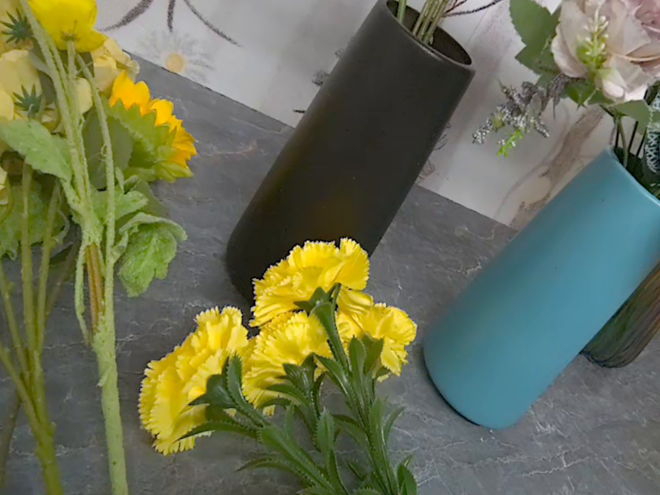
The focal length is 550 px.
1. I'd like the real length of the teal vase, please. Use centimetres. Tell me briefly.
Best guess, 19.9 cm.
